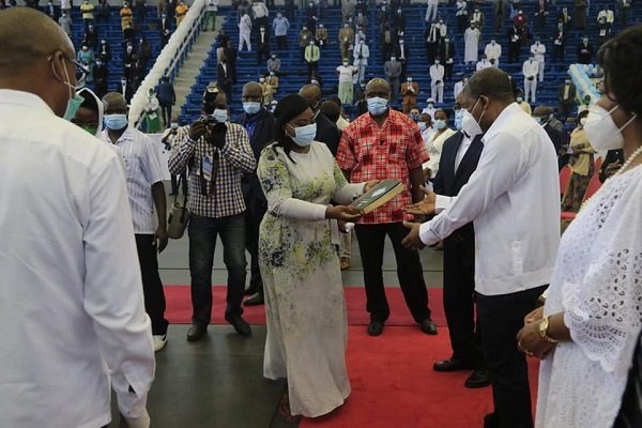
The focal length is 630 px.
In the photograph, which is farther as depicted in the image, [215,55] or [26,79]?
[215,55]

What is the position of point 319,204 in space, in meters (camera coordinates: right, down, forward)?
(-0.01, -0.04, 3.08)

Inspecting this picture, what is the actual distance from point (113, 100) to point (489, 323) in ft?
8.73

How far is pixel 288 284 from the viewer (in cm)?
311

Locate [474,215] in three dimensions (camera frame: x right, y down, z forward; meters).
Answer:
(0.63, 0.01, 2.56)

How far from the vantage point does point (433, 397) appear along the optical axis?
3.40m

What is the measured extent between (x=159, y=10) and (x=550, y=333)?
2106 cm

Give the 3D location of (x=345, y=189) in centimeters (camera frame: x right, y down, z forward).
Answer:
(13, -13, 338)

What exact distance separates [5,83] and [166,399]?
230 centimetres

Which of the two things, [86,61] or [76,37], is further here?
[76,37]

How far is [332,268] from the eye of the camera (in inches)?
126

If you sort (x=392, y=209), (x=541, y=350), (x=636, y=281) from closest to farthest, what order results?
(x=636, y=281) < (x=541, y=350) < (x=392, y=209)

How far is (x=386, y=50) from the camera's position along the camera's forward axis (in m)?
18.2

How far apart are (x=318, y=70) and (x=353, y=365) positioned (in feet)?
50.4

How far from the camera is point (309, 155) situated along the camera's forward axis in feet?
10.5

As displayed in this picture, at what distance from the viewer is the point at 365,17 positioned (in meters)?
20.0

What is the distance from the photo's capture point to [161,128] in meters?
14.4

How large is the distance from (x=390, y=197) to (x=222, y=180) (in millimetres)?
1470

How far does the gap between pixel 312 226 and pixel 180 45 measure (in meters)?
17.3

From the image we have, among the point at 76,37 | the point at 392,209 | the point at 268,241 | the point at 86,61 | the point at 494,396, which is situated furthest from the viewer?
the point at 76,37

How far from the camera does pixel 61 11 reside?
67.4 feet

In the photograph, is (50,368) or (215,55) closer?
(50,368)

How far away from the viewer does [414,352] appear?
403 centimetres
